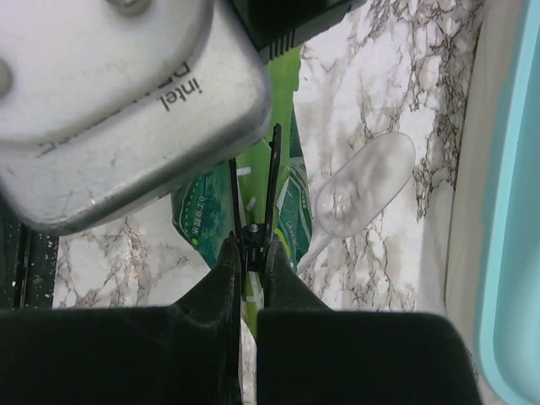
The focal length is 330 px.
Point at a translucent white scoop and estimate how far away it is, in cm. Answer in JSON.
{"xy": [364, 186], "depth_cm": 36.4}
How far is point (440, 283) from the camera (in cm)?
38.0
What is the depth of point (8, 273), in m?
0.325
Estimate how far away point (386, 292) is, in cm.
37.3
